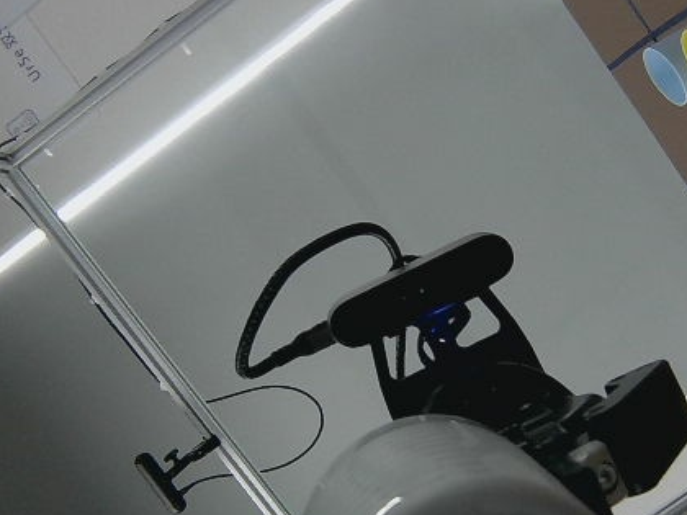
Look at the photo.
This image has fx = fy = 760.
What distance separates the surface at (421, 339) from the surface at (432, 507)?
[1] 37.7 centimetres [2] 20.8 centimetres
2
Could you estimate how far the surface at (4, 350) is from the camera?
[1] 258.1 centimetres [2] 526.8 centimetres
1
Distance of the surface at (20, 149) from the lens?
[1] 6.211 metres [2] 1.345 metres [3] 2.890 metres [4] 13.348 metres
2
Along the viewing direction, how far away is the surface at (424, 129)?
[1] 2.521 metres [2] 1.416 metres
1
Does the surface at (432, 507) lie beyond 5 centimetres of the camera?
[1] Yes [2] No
1
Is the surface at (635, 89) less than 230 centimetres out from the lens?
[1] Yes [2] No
1
